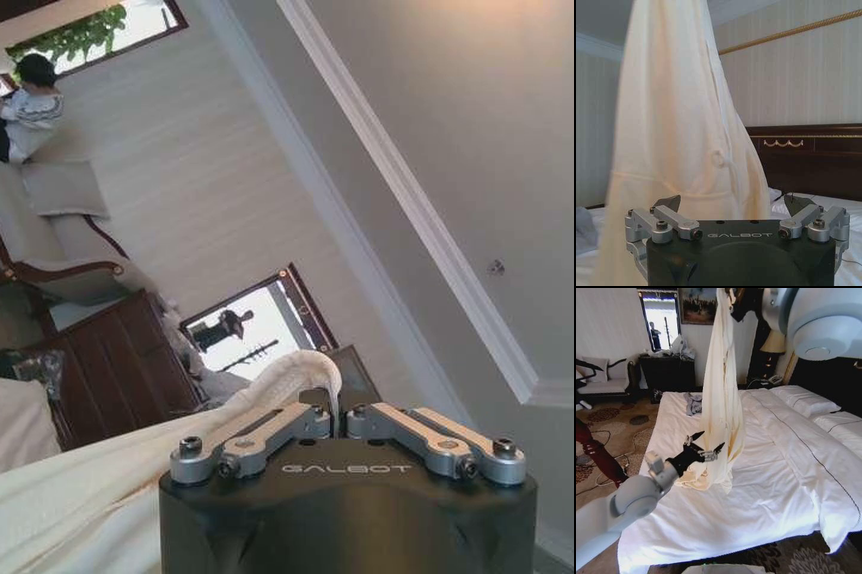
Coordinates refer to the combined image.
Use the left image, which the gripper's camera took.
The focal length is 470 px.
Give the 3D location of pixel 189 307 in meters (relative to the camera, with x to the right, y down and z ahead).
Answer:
(-0.734, 0.160, 3.592)

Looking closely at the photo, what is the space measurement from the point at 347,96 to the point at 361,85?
0.409 feet

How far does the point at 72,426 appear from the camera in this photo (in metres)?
2.94

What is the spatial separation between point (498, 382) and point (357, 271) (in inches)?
55.07

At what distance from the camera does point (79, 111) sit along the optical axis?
3.96m

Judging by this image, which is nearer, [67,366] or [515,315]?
[515,315]

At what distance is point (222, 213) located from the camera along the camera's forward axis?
3.77 m

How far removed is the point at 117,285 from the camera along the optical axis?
320.5cm

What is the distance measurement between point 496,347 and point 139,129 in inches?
126.08

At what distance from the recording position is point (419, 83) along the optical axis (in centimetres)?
222.6

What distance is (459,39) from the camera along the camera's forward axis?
1830mm

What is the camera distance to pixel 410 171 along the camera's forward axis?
2.72 meters

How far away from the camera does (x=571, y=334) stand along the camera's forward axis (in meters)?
2.04

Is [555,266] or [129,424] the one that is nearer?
[555,266]

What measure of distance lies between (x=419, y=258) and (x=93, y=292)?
2.18 m

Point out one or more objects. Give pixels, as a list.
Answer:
- clothes (288,379)

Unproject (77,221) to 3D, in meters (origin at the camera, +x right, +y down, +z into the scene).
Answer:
(-1.578, -0.491, 3.595)

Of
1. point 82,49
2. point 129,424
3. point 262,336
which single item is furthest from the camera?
point 82,49
